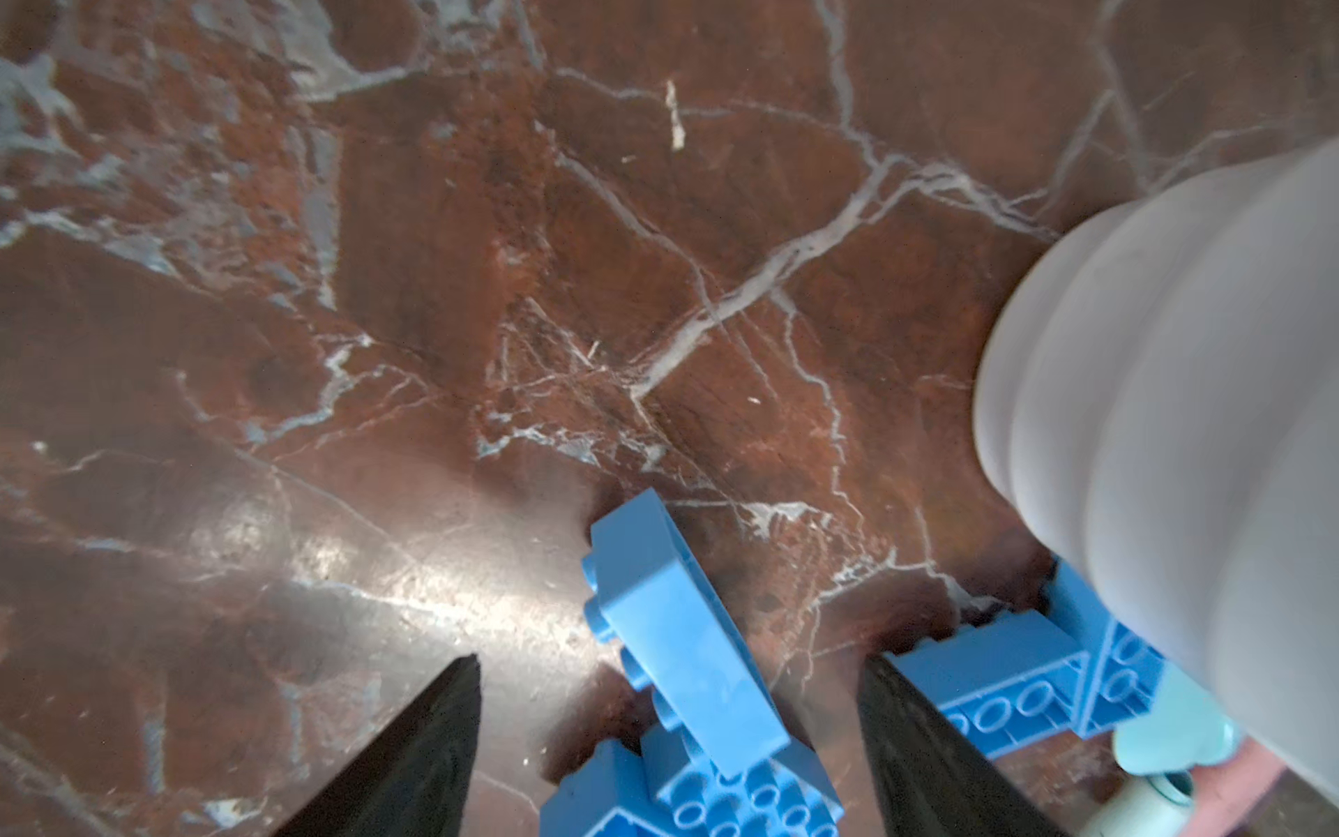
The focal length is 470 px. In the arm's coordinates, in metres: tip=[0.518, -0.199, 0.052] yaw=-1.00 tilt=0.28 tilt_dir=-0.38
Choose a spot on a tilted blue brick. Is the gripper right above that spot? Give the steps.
Tilted blue brick: pixel (674, 579)
Spot straight below the gripper: (654, 655)
Offset right in the image ≈ 0.005 m
Offset up in the image ≈ 0.017 m
Image right, in the arm's axes = (cos(yaw), sin(yaw)) = (cos(-1.00), sin(-1.00)) = (0.540, -0.841)
Image up, in the arm's axes = (-sin(yaw), cos(yaw)) = (0.841, 0.540)
Move = offset right × image right + offset up × image up = 0.005 × (0.540, -0.841) + 0.017 × (0.841, 0.540) = (0.017, 0.005) m
New position = tip + move = (0.518, -0.199) + (0.017, 0.005) = (0.535, -0.194) m
Distance to move = √(0.017² + 0.005²) = 0.018 m
Lined up (within 0.02 m)? 0.018 < 0.02, so yes
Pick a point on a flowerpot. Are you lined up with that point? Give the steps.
Flowerpot: pixel (1160, 434)
Spot straight below the gripper: (654, 655)
Offset right in the image ≈ 0.087 m
Offset up in the image ≈ 0.049 m
Image right, in the arm's axes = (cos(yaw), sin(yaw)) = (cos(-1.00), sin(-1.00)) = (0.540, -0.841)
Image up, in the arm's axes = (-sin(yaw), cos(yaw)) = (0.841, 0.540)
Move = offset right × image right + offset up × image up = 0.087 × (0.540, -0.841) + 0.049 × (0.841, 0.540) = (0.088, -0.047) m
New position = tip + move = (0.518, -0.199) + (0.088, -0.047) = (0.606, -0.246) m
Distance to move = √(0.088² + (-0.047)²) = 0.100 m
Lined up (within 0.02 m)? 0.100 ≥ 0.02, so no
